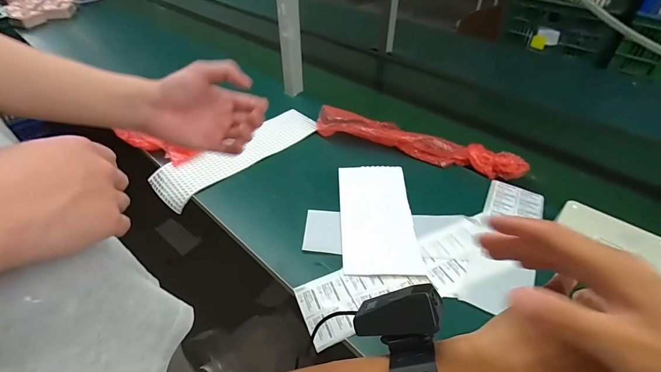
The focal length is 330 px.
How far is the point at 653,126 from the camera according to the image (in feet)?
3.448

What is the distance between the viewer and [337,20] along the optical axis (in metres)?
1.094

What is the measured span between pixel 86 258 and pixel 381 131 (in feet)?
1.854

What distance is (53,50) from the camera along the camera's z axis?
146.0 centimetres

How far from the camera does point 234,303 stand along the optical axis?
4.391ft

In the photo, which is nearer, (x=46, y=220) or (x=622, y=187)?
(x=46, y=220)

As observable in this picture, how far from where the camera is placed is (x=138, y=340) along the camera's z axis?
0.302 m

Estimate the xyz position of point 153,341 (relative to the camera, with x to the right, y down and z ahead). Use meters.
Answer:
(-0.167, 0.147, 0.314)

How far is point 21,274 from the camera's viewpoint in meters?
0.220

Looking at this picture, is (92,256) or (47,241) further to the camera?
(92,256)

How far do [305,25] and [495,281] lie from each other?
3.220ft

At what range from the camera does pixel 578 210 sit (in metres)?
0.522

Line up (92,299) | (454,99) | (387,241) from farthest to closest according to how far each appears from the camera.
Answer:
(454,99), (387,241), (92,299)

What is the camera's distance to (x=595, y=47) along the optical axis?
4.140ft

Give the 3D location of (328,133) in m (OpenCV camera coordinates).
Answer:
(-0.005, -0.120, 0.761)

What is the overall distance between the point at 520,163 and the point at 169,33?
1.872 meters

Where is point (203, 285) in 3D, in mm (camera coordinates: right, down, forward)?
(-525, 409, 1369)

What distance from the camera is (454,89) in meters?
1.054

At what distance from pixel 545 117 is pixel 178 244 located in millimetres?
1684

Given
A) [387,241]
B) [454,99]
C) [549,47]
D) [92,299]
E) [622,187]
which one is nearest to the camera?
[92,299]

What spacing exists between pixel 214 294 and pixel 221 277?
7.1 centimetres

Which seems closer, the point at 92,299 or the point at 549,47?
the point at 92,299

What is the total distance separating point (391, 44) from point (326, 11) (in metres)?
0.235
